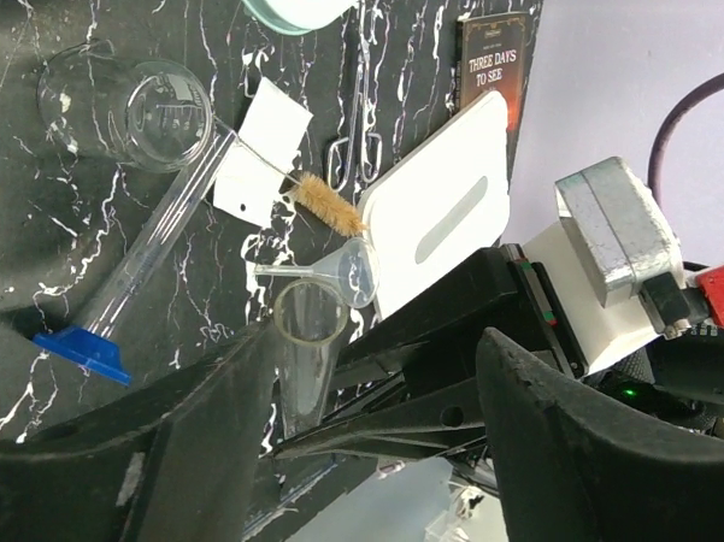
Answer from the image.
- measured depth of the flat packet at (263, 149) (centimeters): 38
- the flat packet at (263, 149) length (centimeters): 10
- more remote of the wooden-handled brush at (328, 202) and the blue-capped tube at (162, 235): wooden-handled brush
